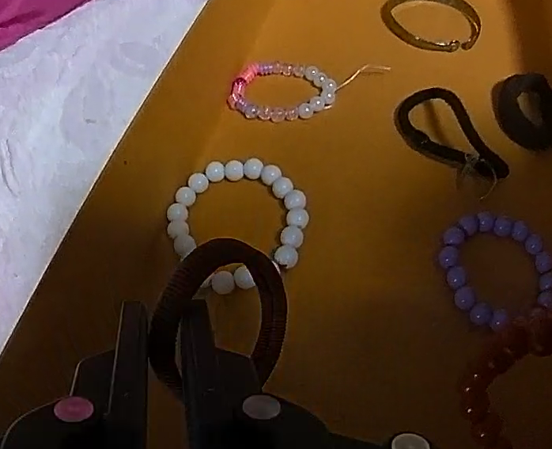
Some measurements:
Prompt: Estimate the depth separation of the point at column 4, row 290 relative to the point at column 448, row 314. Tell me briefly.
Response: About 2.9cm.

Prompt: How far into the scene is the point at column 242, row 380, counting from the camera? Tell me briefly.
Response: Close to 9.3cm.

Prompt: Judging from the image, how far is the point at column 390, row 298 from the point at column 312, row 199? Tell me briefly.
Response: 5.6cm or so.

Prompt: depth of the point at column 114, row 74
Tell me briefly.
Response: 28.0cm.

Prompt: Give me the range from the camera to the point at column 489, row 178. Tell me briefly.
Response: About 21.5cm from the camera.

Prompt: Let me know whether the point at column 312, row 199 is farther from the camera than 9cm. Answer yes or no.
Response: yes

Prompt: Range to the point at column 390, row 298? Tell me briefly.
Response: Somewhere near 18.9cm.

